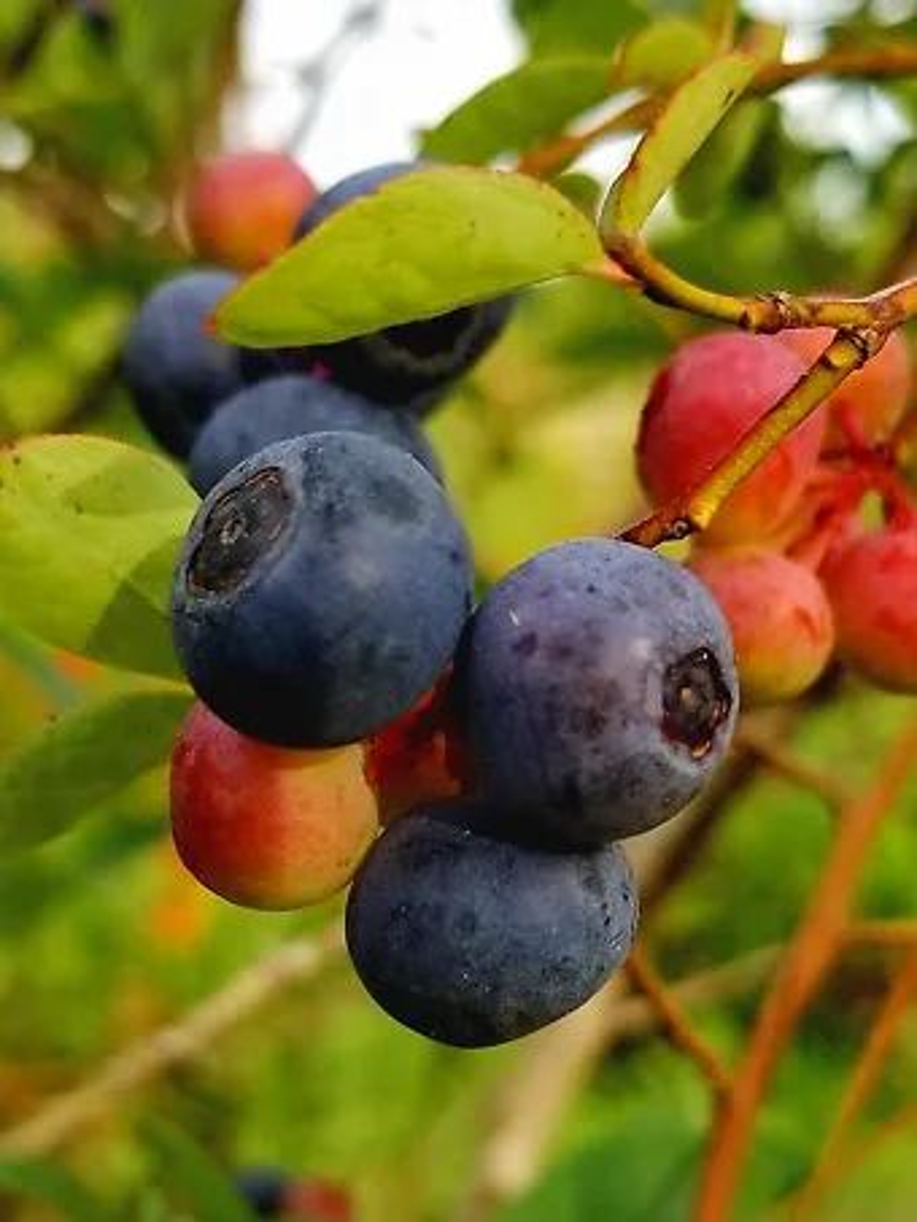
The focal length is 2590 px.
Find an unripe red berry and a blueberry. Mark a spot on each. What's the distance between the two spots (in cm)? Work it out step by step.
Unripe red berry: pixel (268, 816), depth ≈ 12.3 cm
Blueberry: pixel (319, 592), depth ≈ 11.3 cm
Offset in the image plane ≈ 1.1 cm
Depth offset = 12.3 - 11.3 = 1.0 cm
Distance = √(offset in the image plane² + depth offset²) = √(1.1² + 1.0²) = 1.5 cm
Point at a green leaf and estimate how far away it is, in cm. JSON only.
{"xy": [411, 257], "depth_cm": 11.4}
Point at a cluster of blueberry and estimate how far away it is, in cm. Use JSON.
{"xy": [408, 675], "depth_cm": 11.5}
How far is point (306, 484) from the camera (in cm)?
11.4
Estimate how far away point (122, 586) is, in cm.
13.2
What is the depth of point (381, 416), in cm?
14.3
